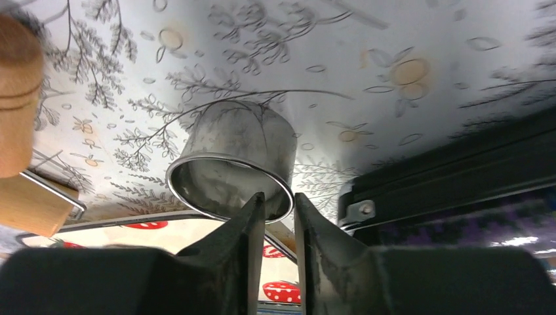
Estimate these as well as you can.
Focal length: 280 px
Input: side-to-side offset of the rolling pin near (x=21, y=62) from fingertips
A rough figure will do.
Output: left: 10 centimetres
Input: Distance of the rolling pin near (x=21, y=62) from the lens? A rough figure will do.
Output: 11 centimetres
